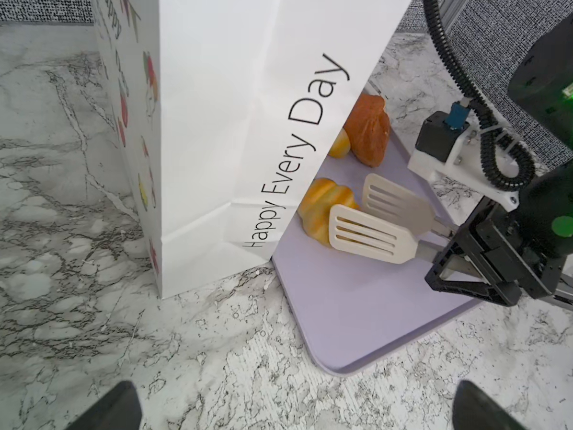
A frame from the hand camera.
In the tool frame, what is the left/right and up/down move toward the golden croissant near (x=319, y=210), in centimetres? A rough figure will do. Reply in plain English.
The sideways and vertical offset from the gripper's axis to the golden croissant near (x=319, y=210) is 3 centimetres right and 6 centimetres down.

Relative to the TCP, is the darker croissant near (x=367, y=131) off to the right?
Yes

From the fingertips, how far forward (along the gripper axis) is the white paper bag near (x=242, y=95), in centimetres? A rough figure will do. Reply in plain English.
For the fingertips to be even with the white paper bag near (x=242, y=95), the arm must advance 10 centimetres.

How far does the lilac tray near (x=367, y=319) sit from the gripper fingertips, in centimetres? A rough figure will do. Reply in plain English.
The straight-line distance between the gripper tips and the lilac tray near (x=367, y=319) is 27 centimetres.

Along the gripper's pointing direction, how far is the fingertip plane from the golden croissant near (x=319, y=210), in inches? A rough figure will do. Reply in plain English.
In the pointing direction, the distance still to close between the jaws and the golden croissant near (x=319, y=210) is 10 inches.

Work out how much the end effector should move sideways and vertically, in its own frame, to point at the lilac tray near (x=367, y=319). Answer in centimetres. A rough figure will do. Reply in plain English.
To center the lilac tray near (x=367, y=319) on the tool axis, the gripper moves 8 centimetres right and 16 centimetres down.

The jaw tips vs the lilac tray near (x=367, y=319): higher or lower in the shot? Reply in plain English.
The jaw tips are lower in the shot.

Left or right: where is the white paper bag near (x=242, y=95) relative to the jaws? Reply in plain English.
Compared with the jaws, the white paper bag near (x=242, y=95) is off to the left.

